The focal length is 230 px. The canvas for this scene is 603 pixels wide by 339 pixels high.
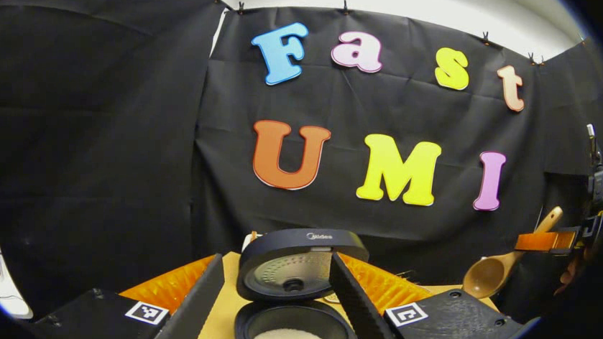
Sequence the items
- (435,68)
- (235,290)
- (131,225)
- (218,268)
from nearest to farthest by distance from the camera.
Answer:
(218,268) < (235,290) < (131,225) < (435,68)

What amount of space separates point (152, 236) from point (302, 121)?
0.84 metres

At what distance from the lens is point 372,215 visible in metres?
0.88

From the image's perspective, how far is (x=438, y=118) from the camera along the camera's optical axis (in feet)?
2.64

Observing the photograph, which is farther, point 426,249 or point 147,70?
point 426,249

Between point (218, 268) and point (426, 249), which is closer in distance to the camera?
point (218, 268)

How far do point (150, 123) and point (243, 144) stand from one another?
1.315ft

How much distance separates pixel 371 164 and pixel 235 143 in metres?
0.57

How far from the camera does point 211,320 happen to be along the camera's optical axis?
42.3 cm

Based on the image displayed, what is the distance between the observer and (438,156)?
2.699 ft

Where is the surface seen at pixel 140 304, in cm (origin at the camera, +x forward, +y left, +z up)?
(6.2, 6.6, -6.6)

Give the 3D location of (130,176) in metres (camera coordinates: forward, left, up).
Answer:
(0.656, 0.608, -0.036)

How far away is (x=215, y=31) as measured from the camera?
858 mm

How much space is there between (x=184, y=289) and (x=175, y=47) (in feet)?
3.17

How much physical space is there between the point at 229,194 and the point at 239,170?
0.428 feet

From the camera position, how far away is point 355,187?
0.89 meters

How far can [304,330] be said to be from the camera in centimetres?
39.6

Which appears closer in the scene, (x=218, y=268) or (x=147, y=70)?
(x=218, y=268)

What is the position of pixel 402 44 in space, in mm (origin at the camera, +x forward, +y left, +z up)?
(800, -459, 612)

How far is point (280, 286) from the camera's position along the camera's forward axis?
38.8 cm

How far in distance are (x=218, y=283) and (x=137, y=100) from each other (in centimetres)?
79.8

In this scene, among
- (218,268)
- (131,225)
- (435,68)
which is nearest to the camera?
(218,268)

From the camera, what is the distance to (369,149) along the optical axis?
0.88m
